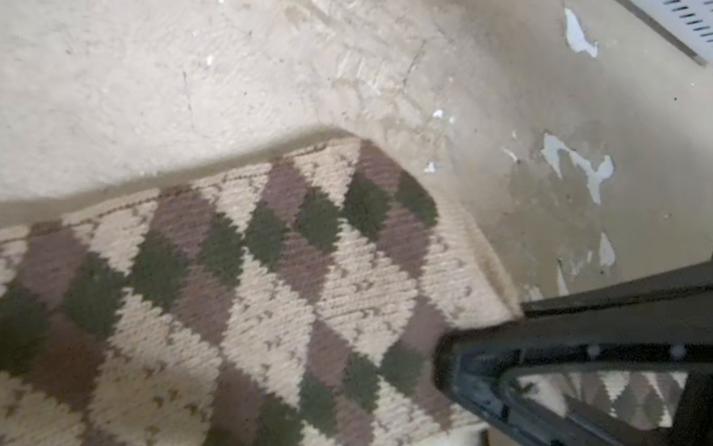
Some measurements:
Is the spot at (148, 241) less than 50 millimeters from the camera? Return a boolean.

False

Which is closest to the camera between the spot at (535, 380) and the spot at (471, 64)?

The spot at (535, 380)

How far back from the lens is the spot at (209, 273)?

112 millimeters

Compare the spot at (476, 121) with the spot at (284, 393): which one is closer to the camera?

The spot at (284, 393)

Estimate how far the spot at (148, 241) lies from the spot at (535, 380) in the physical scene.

104 millimeters

